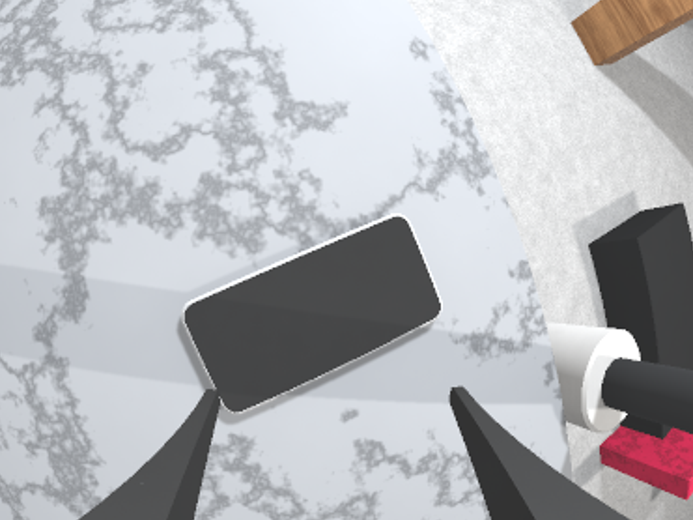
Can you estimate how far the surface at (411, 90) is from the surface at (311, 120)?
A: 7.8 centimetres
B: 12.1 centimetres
A
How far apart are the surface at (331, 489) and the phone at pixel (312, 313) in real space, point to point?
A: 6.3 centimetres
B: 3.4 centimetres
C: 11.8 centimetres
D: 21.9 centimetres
C
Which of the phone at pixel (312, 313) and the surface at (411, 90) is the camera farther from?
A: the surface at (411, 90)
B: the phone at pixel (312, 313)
A
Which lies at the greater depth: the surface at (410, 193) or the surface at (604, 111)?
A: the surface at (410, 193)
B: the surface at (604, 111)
B
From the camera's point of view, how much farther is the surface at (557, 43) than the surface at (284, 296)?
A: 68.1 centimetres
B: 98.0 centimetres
B
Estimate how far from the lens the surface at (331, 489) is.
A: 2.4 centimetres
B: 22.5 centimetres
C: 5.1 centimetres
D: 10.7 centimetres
B
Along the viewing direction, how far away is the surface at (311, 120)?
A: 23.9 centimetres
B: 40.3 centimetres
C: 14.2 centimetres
A
